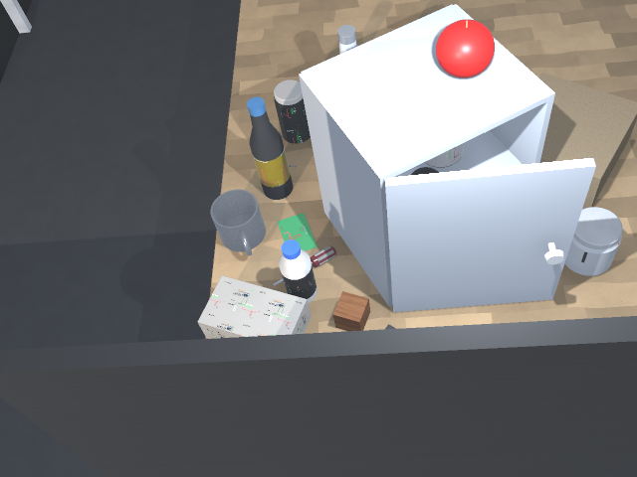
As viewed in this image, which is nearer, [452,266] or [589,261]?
[452,266]

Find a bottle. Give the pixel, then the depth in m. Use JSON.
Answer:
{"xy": [297, 271], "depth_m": 1.118}

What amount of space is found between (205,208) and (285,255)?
1102 mm

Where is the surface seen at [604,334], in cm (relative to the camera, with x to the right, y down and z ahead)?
(20.7, 6.9, 49.6)

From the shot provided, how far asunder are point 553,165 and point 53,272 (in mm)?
1647

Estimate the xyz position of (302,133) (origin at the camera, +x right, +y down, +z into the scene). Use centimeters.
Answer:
(-3.3, -21.3, 139.2)

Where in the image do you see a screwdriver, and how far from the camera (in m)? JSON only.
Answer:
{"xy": [319, 258], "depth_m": 1.225}

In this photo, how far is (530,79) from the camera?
3.160 ft

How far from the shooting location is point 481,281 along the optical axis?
3.583 feet

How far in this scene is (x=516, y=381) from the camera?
550mm

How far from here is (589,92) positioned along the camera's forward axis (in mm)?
1276

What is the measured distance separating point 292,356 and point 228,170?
0.928 metres

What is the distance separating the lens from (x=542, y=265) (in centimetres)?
105.8

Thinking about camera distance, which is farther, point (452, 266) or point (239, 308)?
point (239, 308)

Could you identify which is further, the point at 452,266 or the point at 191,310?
the point at 191,310

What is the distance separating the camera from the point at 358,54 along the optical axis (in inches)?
40.81

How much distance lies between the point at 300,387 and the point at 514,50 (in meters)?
1.167

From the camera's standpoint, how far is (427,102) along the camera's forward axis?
96.2 cm

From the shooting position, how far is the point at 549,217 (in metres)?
0.953
